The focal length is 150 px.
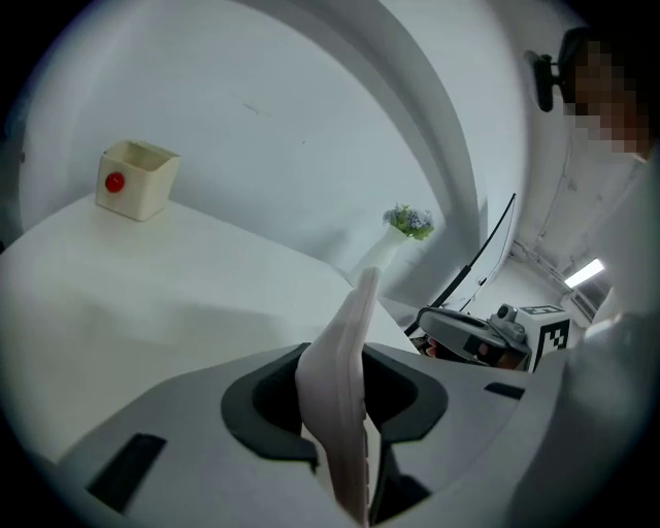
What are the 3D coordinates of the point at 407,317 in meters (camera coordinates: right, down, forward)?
(0.893, 0.618, 1.635)

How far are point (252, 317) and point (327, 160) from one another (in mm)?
485

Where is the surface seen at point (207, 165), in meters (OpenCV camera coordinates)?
(-0.333, -0.268, 0.316)

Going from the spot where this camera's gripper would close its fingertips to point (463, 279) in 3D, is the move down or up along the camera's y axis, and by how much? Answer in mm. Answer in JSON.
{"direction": "down", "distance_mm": 39}

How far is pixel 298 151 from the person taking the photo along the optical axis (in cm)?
39.6

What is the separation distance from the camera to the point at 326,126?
379mm

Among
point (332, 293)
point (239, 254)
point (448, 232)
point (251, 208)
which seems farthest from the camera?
point (448, 232)

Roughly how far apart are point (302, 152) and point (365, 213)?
33.9cm

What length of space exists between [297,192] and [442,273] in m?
1.57

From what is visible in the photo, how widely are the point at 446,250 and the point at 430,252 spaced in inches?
9.90

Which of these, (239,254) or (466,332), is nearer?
(466,332)

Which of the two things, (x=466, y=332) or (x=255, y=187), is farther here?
(x=255, y=187)

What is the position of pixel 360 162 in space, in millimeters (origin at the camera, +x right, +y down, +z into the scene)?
(106, -357, 486)

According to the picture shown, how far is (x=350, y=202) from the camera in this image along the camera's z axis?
563 mm

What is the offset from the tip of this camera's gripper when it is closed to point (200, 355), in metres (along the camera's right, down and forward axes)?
(-0.133, 0.035, 0.001)

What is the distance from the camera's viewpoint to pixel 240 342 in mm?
152

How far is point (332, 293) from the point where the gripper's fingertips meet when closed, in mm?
283

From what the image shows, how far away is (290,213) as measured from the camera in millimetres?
499

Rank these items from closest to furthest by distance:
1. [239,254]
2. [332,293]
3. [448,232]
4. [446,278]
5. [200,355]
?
[200,355]
[239,254]
[332,293]
[448,232]
[446,278]

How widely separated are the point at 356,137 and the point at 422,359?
59.3 centimetres

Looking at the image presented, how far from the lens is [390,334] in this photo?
1.281 ft

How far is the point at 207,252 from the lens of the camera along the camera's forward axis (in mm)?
225

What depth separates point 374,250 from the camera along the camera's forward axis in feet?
1.63

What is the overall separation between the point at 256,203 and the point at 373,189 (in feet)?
1.42

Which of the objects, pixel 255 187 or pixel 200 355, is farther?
pixel 255 187

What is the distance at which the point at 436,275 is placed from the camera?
1323 millimetres

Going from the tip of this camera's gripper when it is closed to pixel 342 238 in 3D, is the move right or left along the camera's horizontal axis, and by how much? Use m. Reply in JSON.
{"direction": "right", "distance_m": 0.044}
